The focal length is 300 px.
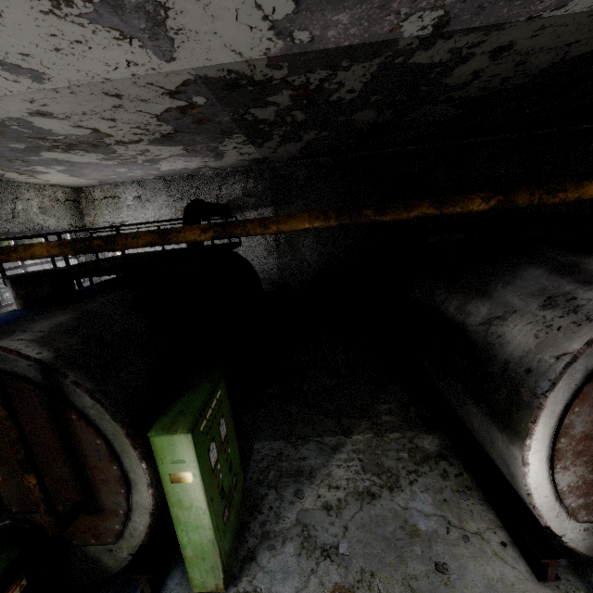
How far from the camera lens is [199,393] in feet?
12.7

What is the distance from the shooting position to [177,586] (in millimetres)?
3932

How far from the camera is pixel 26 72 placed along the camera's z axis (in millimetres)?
4199

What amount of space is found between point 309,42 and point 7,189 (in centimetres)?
1234

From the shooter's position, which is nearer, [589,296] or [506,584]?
[589,296]

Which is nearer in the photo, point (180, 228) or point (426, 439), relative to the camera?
point (180, 228)

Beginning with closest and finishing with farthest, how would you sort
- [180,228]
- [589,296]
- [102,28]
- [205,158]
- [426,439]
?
[180,228]
[589,296]
[102,28]
[426,439]
[205,158]

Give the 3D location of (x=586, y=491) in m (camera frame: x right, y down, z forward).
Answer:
(3.08, 2.07, 3.15)

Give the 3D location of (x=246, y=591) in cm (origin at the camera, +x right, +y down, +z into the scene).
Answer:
(-65, 378, 380)

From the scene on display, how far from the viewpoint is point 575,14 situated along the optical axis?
14.0 ft

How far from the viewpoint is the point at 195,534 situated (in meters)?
3.58

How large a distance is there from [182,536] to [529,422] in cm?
414

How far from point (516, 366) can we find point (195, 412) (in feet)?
12.1

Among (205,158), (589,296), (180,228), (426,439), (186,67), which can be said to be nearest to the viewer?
(180,228)

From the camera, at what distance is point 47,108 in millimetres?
5398

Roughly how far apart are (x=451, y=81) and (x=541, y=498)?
24.1ft

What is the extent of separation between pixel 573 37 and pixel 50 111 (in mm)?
9244

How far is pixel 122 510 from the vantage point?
135 inches

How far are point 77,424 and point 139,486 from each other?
39.5 inches

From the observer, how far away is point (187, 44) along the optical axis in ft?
13.0

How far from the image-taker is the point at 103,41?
3709 millimetres

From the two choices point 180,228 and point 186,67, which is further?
point 186,67

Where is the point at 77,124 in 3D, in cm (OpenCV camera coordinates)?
(-465, -365, 629)
